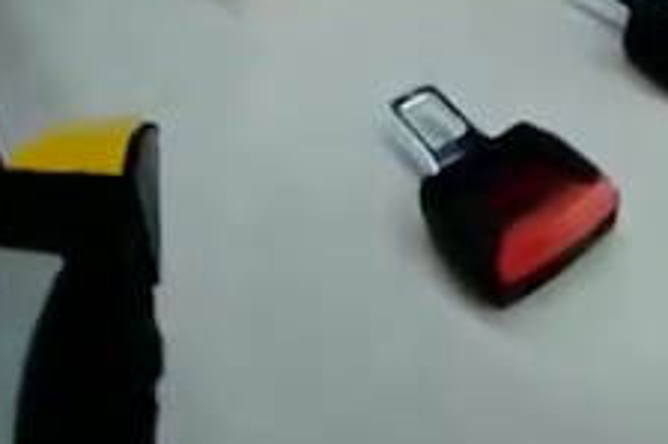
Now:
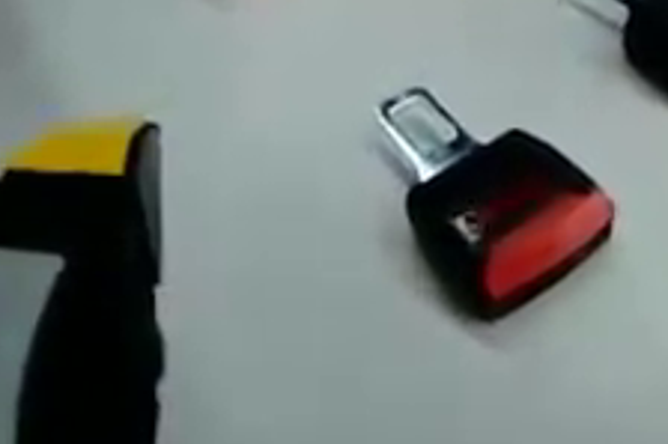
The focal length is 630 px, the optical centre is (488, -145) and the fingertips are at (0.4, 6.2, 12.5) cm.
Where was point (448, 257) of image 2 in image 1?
[460, 248]
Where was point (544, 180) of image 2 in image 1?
[552, 170]
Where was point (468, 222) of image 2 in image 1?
[479, 213]
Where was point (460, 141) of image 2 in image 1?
[469, 136]
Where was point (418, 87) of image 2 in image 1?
[428, 85]
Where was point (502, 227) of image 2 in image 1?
[512, 217]
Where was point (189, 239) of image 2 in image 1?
[192, 238]
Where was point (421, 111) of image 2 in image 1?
[432, 108]
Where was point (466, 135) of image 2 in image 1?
[475, 130]
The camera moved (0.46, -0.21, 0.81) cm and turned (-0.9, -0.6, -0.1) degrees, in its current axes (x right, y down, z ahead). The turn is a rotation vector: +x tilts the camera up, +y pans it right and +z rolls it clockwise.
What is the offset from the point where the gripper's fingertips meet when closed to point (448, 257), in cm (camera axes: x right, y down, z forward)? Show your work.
Same point in image 1: (460, 248)
Lens distortion: too large to triangulate
Estimated depth ≈ 15.1 cm
Right of the camera ≈ -1.1 cm
Down from the camera ≈ 11.3 cm
Offset = (right, down, depth) - fingertips = (-1.1, 11.3, 15.1) - (0.4, 6.2, 12.5) = (-1.5, 5.1, 2.6) cm
If I closed now, would that point be between the fingertips? no
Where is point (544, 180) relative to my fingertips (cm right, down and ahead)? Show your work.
Same point in image 1: (552, 170)
Lens distortion: noticeable, but triangulation still works here
Without the rotation = (552, 170) rotated by (0.9, 0.6, 0.1) degrees = (558, 158)
Disparity in y = 158 - 180 = -22 px
Pixels from centre = 158 - (-145) = 303 px
Depth = (focal length · move down - pixels from centre · move ahead) / disparity = (630 · (-0.21) - 303 · 0.81) / (-22) = (-132.3 - 245.43) / (-22) = -377.73 / (-22) = 17.2 cm
Right of the camera ≈ 1.7 cm
Down from the camera ≈ 9.9 cm
Offset = (right, down, depth) - fingertips = (1.7, 9.9, 17.2) - (0.4, 6.2, 12.5) = (1.3, 3.7, 4.7) cm
If I closed now, would that point be between the fingertips? no
